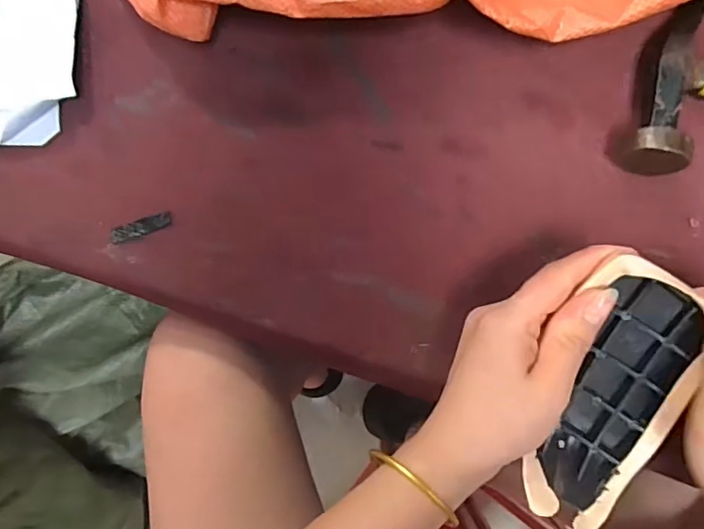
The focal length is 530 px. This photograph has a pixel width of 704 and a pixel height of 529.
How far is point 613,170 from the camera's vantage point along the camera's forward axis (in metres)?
0.340

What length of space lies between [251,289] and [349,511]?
0.144 meters

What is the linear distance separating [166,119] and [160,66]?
3.7 cm

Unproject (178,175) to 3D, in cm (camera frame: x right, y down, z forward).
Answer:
(-11.3, -5.8, 34.7)

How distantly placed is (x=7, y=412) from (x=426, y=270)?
0.567 meters

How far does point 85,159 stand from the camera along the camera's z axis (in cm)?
35.0

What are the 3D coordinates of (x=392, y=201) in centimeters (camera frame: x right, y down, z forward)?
(2.5, -3.9, 34.0)

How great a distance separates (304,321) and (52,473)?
0.518 metres

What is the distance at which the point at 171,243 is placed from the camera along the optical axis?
1.100ft

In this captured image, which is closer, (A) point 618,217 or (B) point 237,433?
(A) point 618,217

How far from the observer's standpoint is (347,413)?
3.257 ft

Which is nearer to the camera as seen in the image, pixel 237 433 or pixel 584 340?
pixel 584 340

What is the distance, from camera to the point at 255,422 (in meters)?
0.380

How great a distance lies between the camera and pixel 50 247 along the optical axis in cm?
34.3

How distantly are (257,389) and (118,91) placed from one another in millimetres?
227

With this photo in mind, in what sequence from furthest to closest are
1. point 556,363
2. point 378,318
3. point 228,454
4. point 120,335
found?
point 120,335 > point 228,454 > point 378,318 > point 556,363

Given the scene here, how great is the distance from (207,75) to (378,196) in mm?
140

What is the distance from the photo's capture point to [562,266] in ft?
0.898

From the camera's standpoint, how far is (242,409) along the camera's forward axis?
14.84 inches

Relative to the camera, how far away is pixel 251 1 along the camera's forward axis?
0.303 metres

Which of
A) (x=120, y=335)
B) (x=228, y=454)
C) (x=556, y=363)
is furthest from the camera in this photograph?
(x=120, y=335)

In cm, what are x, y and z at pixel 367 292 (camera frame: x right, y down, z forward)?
(0.9, 1.8, 33.3)
